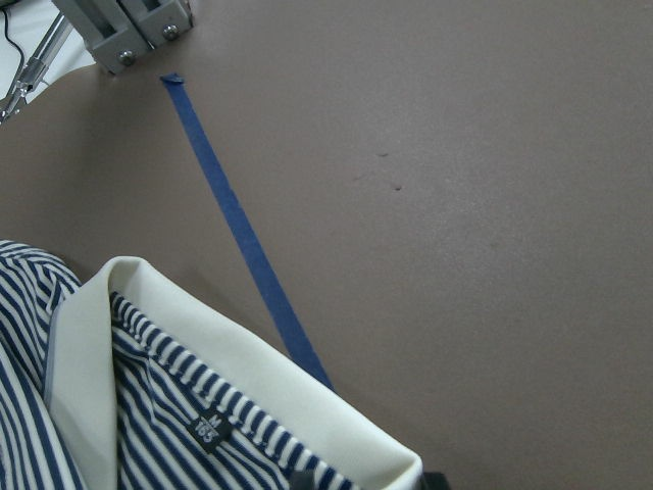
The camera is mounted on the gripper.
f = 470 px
The picture puts point (213, 33) at a depth of 12.2in.
The picture puts point (230, 297) at a depth of 8.6in.
The picture puts point (358, 172) at a depth of 9.1in.
The picture puts point (331, 158) at a depth of 9.4in.
